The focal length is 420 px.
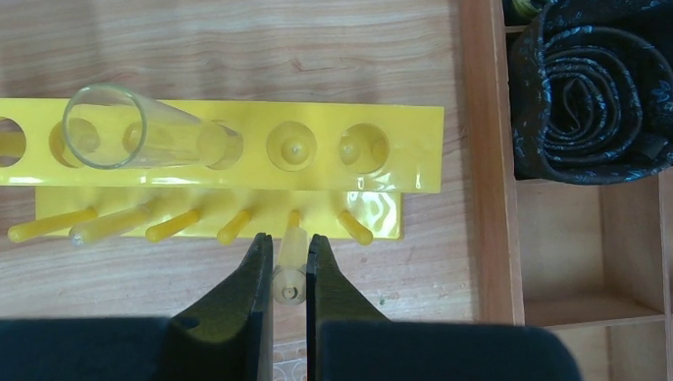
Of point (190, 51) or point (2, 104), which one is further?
point (190, 51)

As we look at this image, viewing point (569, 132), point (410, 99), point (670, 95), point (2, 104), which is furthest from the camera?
point (410, 99)

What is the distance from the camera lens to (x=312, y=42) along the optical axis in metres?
0.271

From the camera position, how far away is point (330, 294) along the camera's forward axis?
0.090 meters

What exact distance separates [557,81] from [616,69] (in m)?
0.029

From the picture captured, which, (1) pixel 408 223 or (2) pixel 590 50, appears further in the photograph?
(1) pixel 408 223

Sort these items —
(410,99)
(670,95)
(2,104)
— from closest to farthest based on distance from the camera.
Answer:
(2,104), (670,95), (410,99)

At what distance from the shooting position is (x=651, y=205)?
24.9 centimetres

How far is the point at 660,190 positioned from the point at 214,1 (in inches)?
11.25

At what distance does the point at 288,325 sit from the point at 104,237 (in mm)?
139

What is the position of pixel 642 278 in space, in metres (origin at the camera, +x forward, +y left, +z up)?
(0.260, -0.182, -0.052)

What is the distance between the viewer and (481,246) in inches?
10.95

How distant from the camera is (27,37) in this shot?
256mm

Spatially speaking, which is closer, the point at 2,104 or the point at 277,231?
the point at 2,104

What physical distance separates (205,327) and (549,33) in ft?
0.757

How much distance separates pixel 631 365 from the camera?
0.908 feet

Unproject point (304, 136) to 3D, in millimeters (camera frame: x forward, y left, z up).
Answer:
(184, 14, 24)

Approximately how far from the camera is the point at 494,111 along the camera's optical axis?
239 mm

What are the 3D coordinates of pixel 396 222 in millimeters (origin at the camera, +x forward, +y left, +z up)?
(274, -38, -20)

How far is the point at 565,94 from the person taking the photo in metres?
0.251

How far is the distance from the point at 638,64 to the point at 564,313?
14.7 centimetres

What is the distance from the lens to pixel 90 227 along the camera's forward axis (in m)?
0.188

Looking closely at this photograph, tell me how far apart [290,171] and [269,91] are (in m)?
0.105
